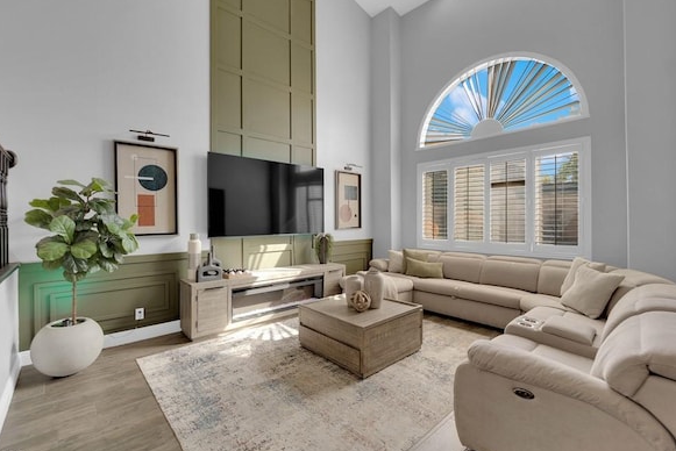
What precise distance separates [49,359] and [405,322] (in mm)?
2882

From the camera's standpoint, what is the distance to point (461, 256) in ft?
15.4

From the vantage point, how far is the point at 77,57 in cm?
293

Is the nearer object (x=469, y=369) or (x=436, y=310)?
(x=469, y=369)

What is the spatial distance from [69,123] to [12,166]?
1.95ft

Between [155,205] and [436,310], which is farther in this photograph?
[436,310]

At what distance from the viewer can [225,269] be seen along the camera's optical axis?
396cm

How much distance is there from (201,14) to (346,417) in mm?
4496

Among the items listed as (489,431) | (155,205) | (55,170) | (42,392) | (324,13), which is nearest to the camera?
(489,431)

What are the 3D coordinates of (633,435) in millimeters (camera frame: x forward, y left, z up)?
(1290, -1169, -832)

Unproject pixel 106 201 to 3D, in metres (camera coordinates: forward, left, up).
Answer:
(2.57, 1.93, 0.20)

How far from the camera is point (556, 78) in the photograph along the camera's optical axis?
4182 millimetres

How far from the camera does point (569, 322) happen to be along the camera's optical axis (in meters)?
2.37

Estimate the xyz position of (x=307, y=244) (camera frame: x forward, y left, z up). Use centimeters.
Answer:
(490, 47, -30)

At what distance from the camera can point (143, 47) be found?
10.9 feet

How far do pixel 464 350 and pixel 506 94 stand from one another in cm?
365

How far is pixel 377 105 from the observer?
5725 millimetres

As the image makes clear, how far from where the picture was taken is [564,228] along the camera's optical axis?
4.08m

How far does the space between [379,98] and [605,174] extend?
11.5 feet

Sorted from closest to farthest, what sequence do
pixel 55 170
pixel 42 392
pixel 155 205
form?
pixel 42 392 < pixel 55 170 < pixel 155 205

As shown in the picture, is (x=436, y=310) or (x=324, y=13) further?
(x=324, y=13)

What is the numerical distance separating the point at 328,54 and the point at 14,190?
14.4ft

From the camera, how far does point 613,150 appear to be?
3703 millimetres
